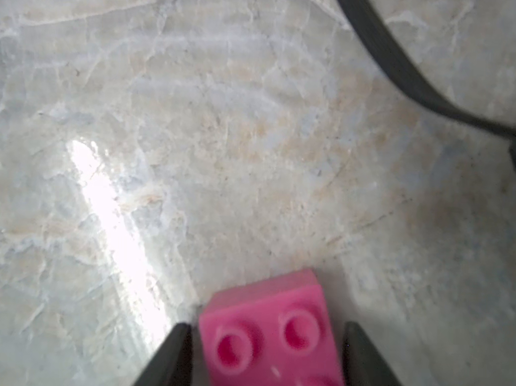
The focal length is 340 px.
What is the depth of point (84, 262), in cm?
10.3
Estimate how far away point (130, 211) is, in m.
0.105
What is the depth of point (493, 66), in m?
0.109
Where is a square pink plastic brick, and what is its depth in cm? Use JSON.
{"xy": [272, 362], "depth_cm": 8.2}
